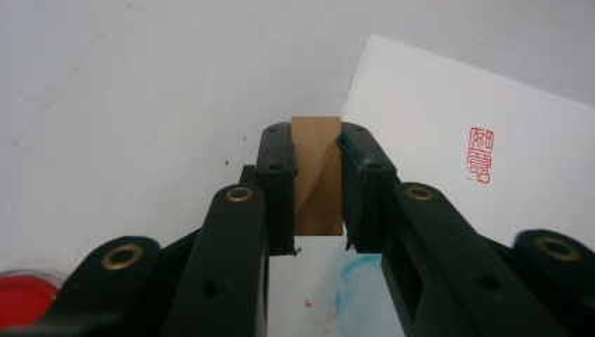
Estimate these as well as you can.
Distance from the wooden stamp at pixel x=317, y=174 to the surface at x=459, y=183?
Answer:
My estimate is 105mm.
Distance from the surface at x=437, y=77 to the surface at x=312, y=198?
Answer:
My estimate is 133mm.
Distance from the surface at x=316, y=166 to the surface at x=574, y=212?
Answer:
My estimate is 153mm.
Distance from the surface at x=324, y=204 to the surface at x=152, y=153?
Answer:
My estimate is 128mm.
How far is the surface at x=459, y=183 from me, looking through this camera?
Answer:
168mm or so.
